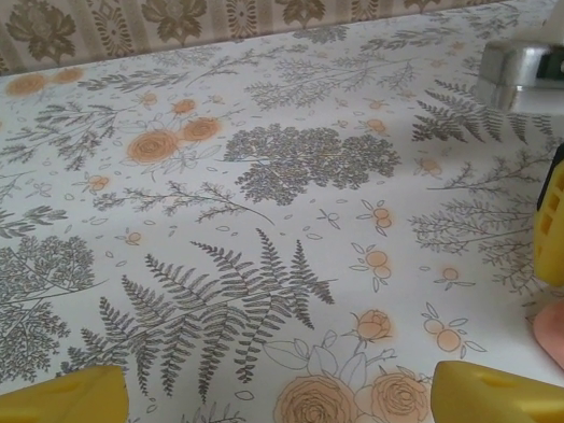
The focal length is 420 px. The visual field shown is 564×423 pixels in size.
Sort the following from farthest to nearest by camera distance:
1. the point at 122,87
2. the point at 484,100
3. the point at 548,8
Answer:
the point at 548,8
the point at 122,87
the point at 484,100

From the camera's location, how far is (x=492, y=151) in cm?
31.6

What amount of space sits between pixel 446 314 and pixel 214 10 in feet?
1.303

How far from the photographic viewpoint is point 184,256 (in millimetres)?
263

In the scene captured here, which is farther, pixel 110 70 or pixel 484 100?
pixel 110 70

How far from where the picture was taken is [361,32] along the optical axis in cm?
44.7

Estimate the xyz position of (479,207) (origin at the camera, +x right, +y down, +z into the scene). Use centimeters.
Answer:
(13.0, -0.3, 28.0)

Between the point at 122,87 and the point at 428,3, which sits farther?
the point at 428,3

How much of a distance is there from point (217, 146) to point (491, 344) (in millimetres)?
232

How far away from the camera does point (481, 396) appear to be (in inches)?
2.95

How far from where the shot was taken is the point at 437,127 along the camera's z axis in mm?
337

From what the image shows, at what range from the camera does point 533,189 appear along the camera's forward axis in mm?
288

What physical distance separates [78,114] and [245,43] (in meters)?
0.184

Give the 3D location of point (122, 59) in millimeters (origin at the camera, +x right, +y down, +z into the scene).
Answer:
(-166, -157, 435)

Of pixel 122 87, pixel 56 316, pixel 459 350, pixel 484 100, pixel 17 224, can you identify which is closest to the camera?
pixel 484 100

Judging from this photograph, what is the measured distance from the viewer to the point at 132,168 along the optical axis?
32.2 cm

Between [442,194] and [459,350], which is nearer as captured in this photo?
[459,350]

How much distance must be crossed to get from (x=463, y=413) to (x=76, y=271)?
0.243m

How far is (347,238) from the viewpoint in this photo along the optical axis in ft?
0.877

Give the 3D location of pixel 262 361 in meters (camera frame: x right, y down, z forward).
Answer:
(-0.010, 0.078, 0.216)

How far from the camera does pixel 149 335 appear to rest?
0.229 m

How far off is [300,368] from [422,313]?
0.074m
